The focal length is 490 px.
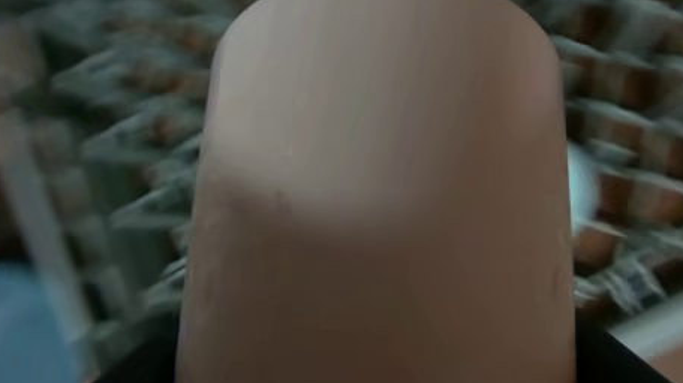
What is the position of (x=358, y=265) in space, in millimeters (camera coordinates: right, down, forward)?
(2, 9, 62)

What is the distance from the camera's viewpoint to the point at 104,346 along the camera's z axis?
0.320 meters

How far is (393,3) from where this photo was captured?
6.9 centimetres

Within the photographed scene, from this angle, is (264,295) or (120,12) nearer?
(264,295)

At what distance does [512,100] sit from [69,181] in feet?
1.201

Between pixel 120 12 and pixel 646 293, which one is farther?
pixel 120 12

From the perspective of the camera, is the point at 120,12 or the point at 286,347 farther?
the point at 120,12

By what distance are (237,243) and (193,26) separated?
37.1cm

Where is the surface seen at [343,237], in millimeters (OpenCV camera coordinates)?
(0, 6, 63)

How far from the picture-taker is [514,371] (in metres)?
0.065

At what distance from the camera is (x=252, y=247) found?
0.223 feet

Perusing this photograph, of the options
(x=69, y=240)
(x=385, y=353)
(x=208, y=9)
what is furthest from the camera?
(x=208, y=9)

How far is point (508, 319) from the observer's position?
0.065 m

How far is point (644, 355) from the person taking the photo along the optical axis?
280mm

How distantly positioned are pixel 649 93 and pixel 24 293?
1.612ft

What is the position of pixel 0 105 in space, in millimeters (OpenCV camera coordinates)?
(-231, -59, 347)

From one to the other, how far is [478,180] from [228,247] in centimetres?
3.6

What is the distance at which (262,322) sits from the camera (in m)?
0.065

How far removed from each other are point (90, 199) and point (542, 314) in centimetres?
36.8

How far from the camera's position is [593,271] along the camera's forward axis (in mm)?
298

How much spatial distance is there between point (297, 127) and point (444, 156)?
2.1 centimetres

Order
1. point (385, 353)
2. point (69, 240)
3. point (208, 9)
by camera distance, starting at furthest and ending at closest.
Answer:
point (208, 9)
point (69, 240)
point (385, 353)

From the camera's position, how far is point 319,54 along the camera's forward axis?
6.9 centimetres
